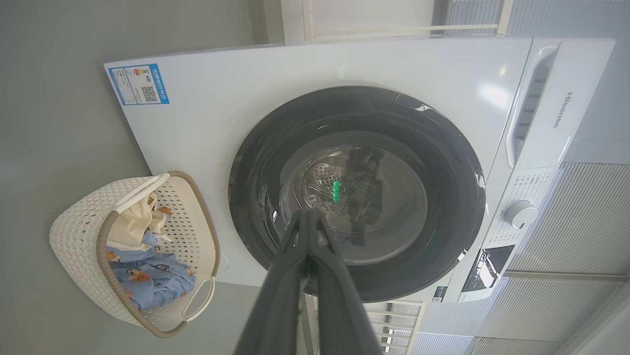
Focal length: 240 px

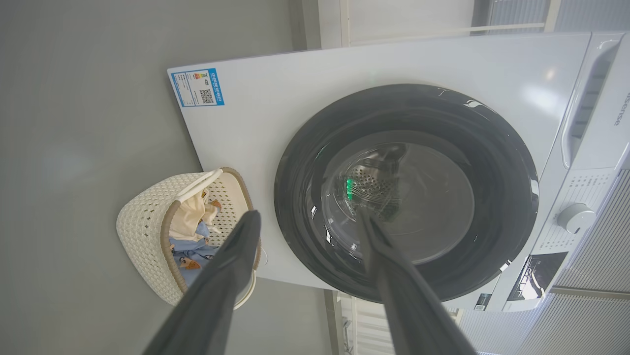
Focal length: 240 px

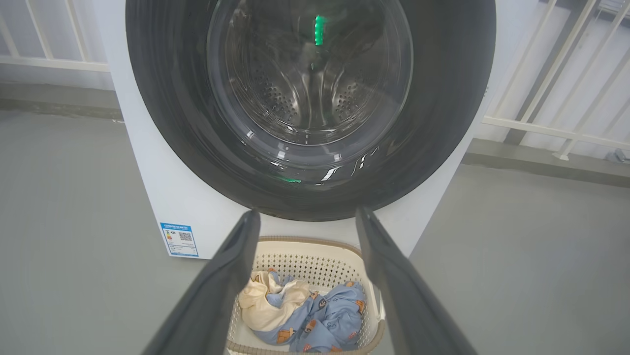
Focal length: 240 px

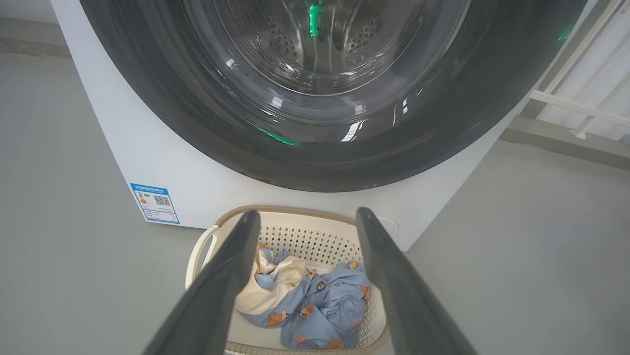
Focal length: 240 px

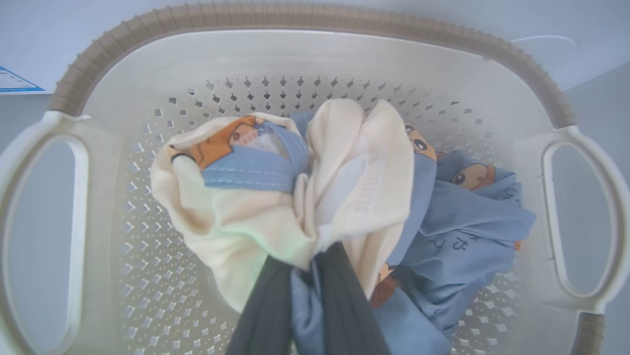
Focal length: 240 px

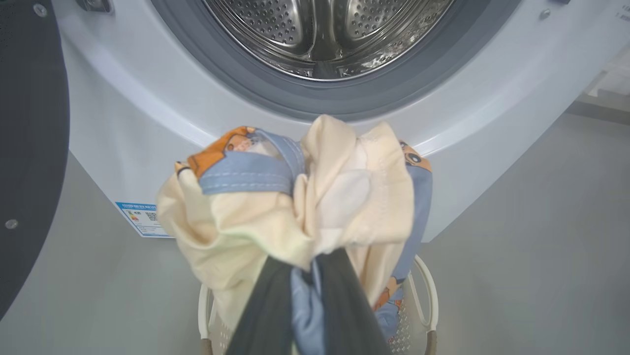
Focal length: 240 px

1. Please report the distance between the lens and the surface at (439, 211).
432 millimeters
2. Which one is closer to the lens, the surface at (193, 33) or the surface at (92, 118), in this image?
the surface at (193, 33)
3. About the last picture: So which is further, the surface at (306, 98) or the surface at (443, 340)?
the surface at (443, 340)
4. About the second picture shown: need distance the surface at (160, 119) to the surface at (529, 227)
698 millimeters
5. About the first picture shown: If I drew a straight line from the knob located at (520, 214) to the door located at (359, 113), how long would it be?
345 millimeters
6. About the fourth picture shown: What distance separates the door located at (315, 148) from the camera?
331 millimeters
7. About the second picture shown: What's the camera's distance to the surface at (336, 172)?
493 millimeters
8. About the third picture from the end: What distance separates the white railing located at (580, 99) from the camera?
1077 millimeters
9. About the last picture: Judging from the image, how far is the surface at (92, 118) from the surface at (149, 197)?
143 millimeters
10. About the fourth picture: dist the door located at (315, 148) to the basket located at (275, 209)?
173 millimeters
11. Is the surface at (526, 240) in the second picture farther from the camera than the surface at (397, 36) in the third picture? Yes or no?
yes
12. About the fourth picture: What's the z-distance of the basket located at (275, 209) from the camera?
451 millimeters
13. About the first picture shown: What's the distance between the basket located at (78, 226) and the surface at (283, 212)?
331 millimeters
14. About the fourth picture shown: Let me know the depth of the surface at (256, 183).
419 millimeters
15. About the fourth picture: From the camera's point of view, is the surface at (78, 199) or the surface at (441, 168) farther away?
the surface at (78, 199)
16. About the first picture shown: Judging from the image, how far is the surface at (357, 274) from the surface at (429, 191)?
244 millimeters
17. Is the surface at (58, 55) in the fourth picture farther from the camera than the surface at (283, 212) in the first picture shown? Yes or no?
yes
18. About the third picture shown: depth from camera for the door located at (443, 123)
353 millimeters
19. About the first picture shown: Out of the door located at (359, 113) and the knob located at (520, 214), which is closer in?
the door
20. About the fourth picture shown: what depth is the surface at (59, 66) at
934 millimeters
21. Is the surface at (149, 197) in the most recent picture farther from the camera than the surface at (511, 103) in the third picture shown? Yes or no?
no
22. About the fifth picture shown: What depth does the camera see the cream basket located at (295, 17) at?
121 millimeters
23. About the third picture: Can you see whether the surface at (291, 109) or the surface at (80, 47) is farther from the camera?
the surface at (80, 47)
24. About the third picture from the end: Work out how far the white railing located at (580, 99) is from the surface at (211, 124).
1597 millimeters
